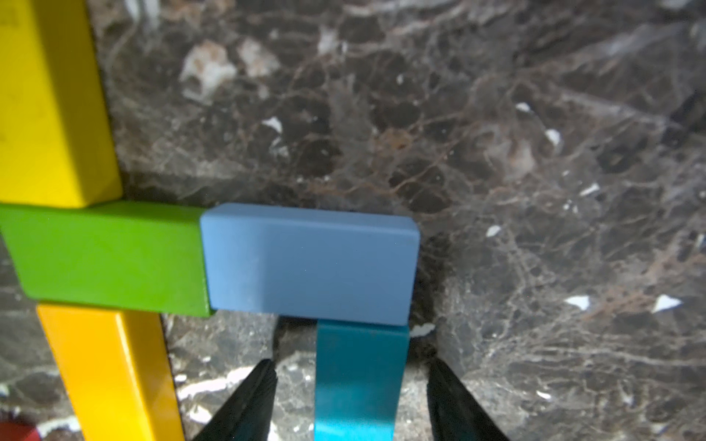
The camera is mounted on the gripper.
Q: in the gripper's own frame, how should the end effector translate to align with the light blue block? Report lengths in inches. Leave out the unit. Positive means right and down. (-0.5, -1.9)
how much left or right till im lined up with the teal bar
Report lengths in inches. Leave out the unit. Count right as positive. +0.1
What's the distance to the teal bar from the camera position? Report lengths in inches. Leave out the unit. 3.3
